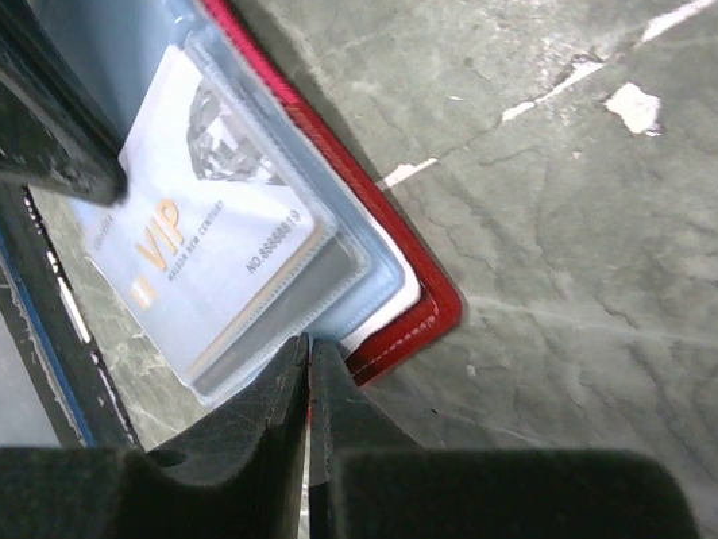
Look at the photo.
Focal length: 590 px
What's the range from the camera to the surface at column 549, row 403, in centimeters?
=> 11.5 centimeters
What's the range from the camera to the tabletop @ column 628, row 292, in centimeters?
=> 9.8 centimeters
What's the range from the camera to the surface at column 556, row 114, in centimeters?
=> 9.7 centimeters
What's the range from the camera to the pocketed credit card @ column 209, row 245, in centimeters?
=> 15.5 centimeters
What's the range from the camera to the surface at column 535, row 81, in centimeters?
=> 9.8 centimeters
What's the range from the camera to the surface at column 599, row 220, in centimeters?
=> 9.7 centimeters
